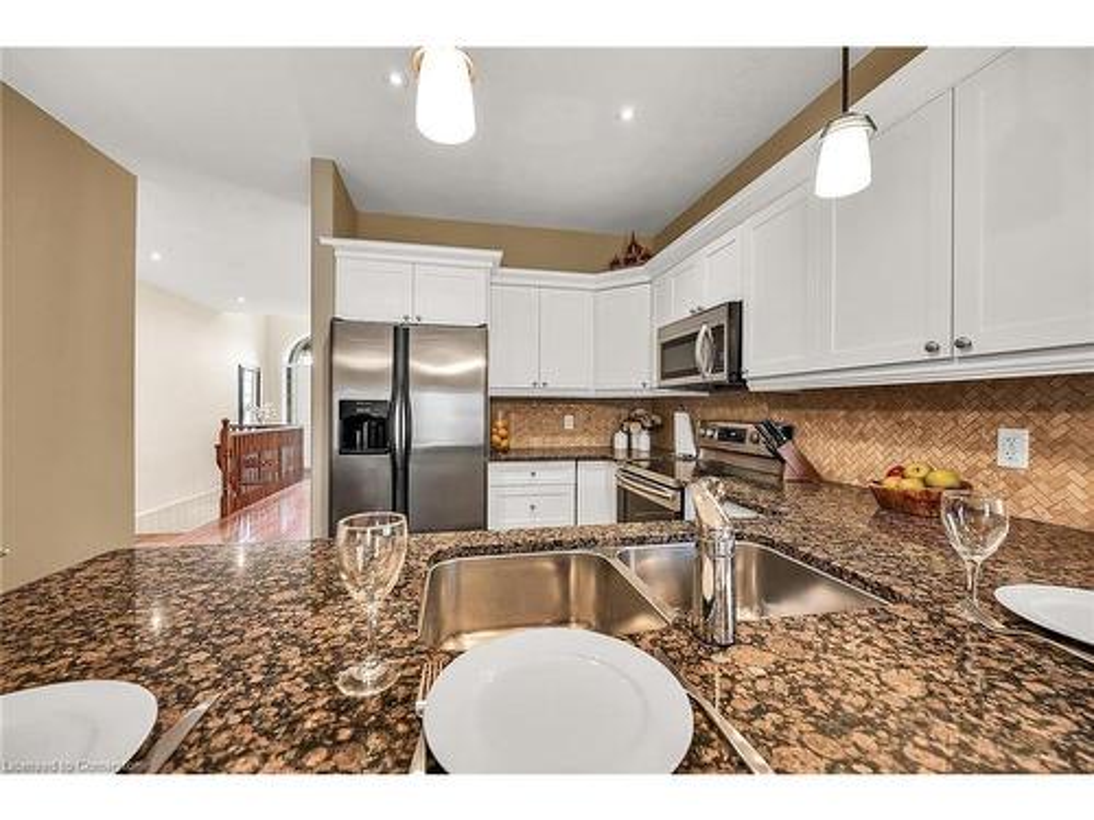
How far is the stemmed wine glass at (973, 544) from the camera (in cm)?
76.1
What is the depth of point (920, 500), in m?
1.41
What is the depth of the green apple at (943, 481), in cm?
142.9
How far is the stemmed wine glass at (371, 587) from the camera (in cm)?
60.2
